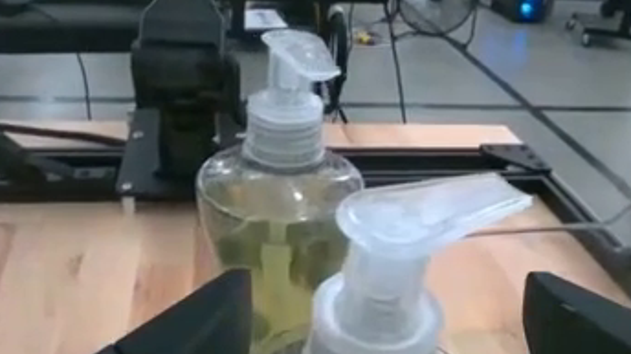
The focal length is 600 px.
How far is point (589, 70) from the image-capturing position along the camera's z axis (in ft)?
13.42

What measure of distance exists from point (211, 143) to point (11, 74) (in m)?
2.66

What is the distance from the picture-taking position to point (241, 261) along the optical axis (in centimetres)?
21.3

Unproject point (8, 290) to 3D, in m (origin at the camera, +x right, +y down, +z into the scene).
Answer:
(-0.230, 0.085, 0.448)

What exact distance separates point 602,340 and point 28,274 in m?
0.47

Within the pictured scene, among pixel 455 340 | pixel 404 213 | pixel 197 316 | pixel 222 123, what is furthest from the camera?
pixel 222 123

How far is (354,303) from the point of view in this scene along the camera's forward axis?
0.12 metres

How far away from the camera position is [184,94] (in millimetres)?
543

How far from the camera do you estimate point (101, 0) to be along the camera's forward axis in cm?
88.0

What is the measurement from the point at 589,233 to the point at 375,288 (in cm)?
51.1

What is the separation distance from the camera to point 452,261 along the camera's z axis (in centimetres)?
52.2

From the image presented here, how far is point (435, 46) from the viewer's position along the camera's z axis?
4317 mm

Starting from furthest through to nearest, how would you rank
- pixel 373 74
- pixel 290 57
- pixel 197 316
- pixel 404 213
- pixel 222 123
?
pixel 373 74 > pixel 222 123 > pixel 290 57 > pixel 404 213 > pixel 197 316

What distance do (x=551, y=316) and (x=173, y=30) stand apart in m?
0.49

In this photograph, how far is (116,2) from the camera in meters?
0.88

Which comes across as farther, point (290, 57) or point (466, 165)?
point (466, 165)

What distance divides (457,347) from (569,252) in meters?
0.18

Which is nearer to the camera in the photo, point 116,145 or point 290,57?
point 290,57

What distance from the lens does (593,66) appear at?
13.700ft

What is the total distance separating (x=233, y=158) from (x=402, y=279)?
122 millimetres

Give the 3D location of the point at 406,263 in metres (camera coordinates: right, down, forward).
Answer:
(0.017, 0.016, 0.112)

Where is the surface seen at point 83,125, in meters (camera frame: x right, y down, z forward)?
(-0.265, -0.058, 0.688)

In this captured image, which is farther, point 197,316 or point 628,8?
point 628,8
